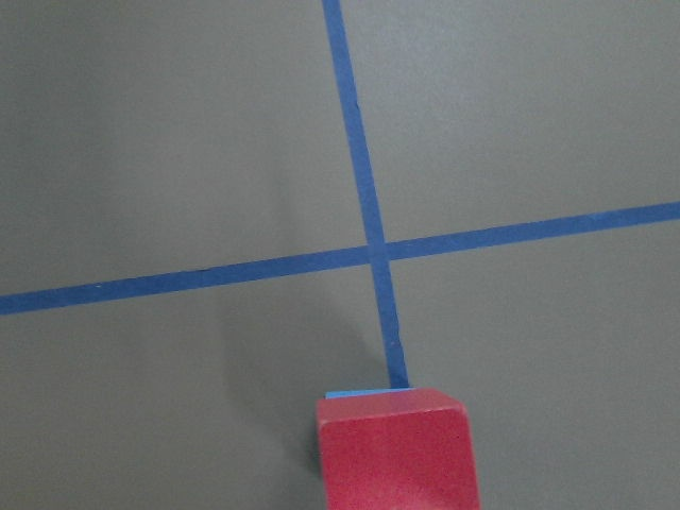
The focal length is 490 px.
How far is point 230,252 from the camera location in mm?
263

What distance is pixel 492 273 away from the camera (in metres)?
0.269

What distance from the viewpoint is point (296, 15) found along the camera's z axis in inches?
10.92

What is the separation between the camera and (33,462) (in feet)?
0.813

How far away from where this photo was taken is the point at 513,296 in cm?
26.9

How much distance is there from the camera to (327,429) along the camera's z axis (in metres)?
0.175

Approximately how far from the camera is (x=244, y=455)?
0.834ft

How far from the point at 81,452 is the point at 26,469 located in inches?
1.12

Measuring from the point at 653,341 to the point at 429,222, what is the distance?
0.457ft

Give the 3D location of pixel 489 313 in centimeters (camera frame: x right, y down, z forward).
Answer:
(8.1, 3.1, 26.7)

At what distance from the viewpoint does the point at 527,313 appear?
268 mm

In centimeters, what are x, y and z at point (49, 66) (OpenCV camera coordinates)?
(-15.9, -10.4, 26.8)

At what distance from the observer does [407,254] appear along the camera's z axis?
26.8 centimetres

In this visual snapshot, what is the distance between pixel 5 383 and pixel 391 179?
227 mm

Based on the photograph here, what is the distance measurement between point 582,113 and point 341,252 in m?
0.159

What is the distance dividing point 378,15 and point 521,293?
17.5cm

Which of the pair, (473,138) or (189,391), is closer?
(189,391)

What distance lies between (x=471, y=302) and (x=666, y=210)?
0.125 metres

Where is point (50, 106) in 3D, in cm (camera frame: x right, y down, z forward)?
(-15.7, -8.1, 26.6)
